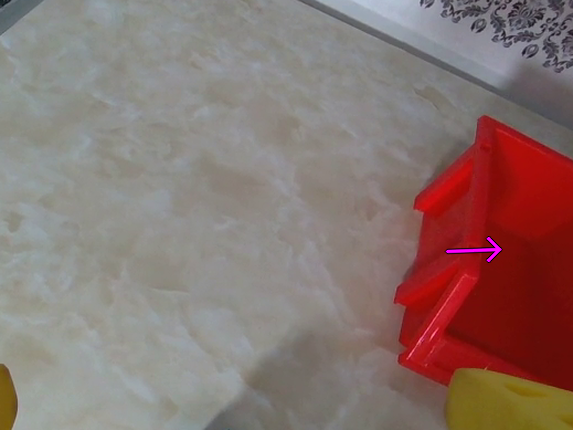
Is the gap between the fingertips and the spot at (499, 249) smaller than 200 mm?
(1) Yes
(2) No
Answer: (2)
